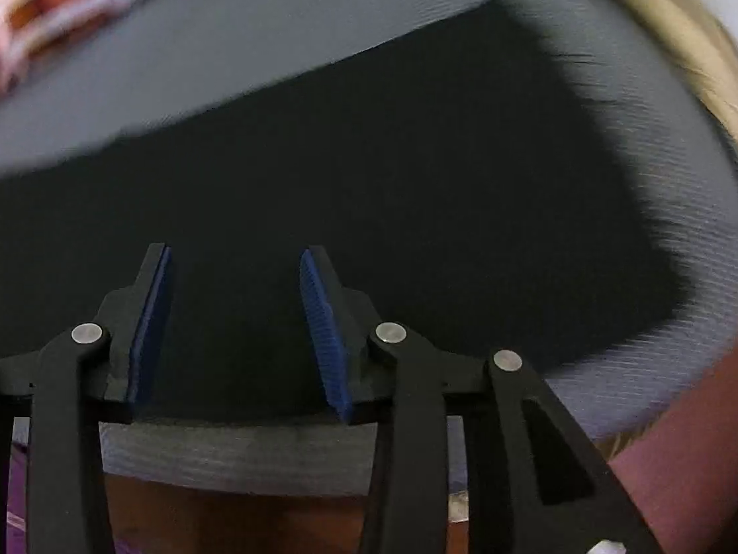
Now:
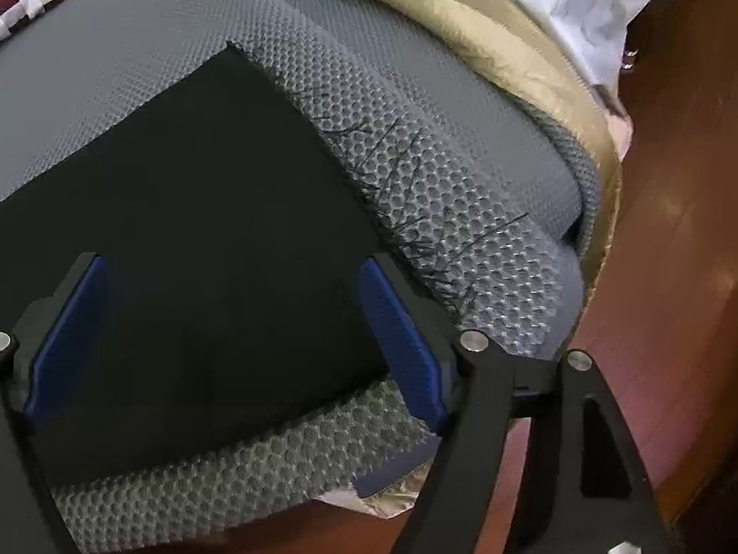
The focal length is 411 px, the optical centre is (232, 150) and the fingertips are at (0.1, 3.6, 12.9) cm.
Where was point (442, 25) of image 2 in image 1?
[665, 30]
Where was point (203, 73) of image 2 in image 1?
[462, 19]
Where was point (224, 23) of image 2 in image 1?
out of view
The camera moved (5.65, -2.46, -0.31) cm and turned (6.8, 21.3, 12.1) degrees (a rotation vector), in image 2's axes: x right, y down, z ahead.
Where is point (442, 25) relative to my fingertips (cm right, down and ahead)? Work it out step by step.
In image 1: (665, 30)
Lens distortion: too large to triangulate
Depth ≈ 27.6 cm
Right of the camera ≈ 16.2 cm
Down from the camera ≈ -9.7 cm
From the fingertips = (right, down, depth) - fingertips = (16.2, -9.7, 27.6) - (0.1, 3.6, 12.9) = (16.1, -13.3, 14.7) cm
Between the fingers? no
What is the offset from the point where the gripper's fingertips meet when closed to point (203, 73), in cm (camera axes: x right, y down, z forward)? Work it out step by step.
In image 1: (462, 19)
Lens distortion: too large to triangulate
Depth ≈ 23.9 cm
Right of the camera = (x - centre x) · depth / focal length = (203 - 232) · 23.9 / 411 = -1.7 cm
Down from the camera = (y - centre y) · depth / focal length = (73 - 150) · 23.9 / 411 = -4.5 cm
From the fingertips = (right, down, depth) - fingertips = (-1.7, -4.5, 23.9) - (0.1, 3.6, 12.9) = (-1.8, -8.1, 11.0) cm
Between the fingers? no
